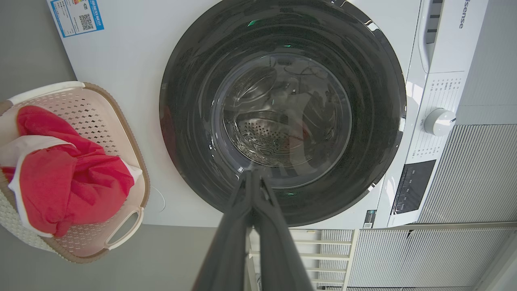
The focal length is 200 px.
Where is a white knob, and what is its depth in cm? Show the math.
Position in the image: (440, 121)
Endpoints: (435, 135), (444, 108)
Size in pixels = sqrt((444 - 435)^2 + (135 - 108)^2) = 28 px
Physical size: about 5.1 cm
Distance = focal length * physical size / size in pixels = 200 * 5.1 / 28 = 36.4 cm
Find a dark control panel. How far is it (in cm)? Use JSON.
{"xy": [414, 186], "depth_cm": 42.5}
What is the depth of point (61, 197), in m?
0.227
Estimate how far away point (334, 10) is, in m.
0.282
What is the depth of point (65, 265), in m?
0.370
